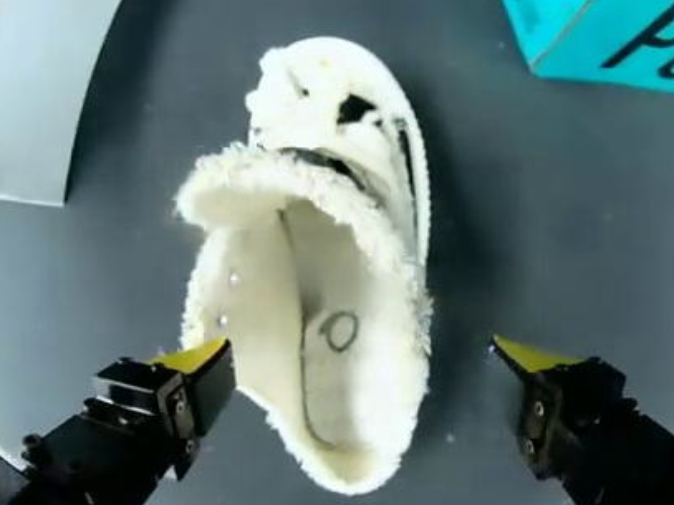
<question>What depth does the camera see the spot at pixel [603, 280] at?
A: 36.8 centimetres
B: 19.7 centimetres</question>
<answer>B: 19.7 centimetres</answer>
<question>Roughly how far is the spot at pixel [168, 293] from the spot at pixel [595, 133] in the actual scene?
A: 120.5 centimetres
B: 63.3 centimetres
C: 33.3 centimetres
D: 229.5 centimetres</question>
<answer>C: 33.3 centimetres</answer>
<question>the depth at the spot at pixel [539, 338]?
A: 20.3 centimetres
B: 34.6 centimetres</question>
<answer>A: 20.3 centimetres</answer>
